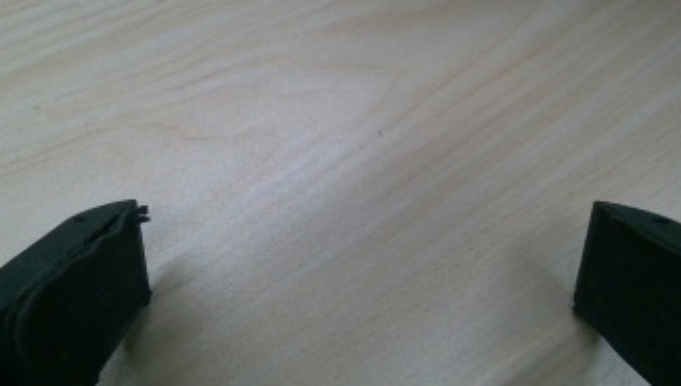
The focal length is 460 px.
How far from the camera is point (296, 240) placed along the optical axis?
10.3cm

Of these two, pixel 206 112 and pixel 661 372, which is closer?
pixel 661 372

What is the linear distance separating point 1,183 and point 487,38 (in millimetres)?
135

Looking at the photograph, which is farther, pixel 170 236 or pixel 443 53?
pixel 443 53

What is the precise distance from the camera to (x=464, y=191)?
0.110m

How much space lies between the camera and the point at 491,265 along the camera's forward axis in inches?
4.02

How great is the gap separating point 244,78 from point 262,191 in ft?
0.117

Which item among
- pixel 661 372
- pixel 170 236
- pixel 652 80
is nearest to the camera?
pixel 661 372

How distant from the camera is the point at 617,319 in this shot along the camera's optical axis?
0.079 meters

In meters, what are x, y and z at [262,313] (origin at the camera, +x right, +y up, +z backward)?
(-0.017, -0.026, -0.096)

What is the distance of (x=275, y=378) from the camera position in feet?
0.295

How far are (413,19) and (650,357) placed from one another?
0.103 meters

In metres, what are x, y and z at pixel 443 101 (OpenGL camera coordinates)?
(0.027, 0.024, -0.123)

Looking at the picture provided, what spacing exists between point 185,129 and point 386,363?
0.246 feet

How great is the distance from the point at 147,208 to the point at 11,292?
49 millimetres

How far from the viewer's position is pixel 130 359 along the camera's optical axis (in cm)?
9.0

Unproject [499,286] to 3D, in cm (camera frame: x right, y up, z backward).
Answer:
(3.5, -2.0, -10.0)

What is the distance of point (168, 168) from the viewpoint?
111 mm

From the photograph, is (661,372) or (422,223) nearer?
(661,372)

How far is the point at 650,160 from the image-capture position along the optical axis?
11.6cm

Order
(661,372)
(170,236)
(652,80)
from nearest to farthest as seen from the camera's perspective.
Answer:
1. (661,372)
2. (170,236)
3. (652,80)

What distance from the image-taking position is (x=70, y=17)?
5.22 inches
